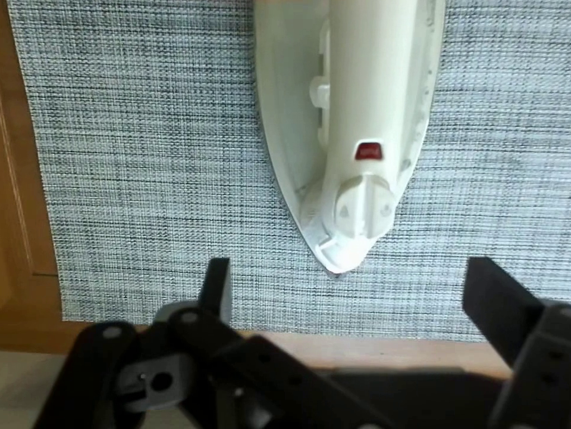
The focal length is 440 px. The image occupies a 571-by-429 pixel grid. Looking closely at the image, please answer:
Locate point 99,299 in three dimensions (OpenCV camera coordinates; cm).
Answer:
(-15.7, 7.2, 36.2)

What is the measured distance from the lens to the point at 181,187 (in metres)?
0.326

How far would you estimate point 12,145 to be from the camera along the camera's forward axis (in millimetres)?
320

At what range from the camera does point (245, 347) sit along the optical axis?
0.094 m

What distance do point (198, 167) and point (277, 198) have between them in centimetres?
6.3

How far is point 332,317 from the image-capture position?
14.16 inches

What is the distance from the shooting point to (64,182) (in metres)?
0.328

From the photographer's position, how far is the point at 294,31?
25.1 cm

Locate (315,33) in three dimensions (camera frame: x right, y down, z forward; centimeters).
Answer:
(1.7, -10.2, 24.8)

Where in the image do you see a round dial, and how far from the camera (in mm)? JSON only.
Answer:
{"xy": [364, 208], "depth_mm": 192}

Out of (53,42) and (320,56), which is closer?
(320,56)

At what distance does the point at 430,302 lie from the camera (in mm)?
355

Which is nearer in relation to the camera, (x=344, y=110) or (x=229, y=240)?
(x=344, y=110)

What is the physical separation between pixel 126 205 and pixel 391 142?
0.730ft

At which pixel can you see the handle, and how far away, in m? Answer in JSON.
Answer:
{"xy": [372, 78], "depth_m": 0.178}

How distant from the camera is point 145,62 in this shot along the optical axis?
11.59 inches

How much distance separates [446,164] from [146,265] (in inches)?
9.57

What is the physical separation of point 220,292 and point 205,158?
0.668 ft
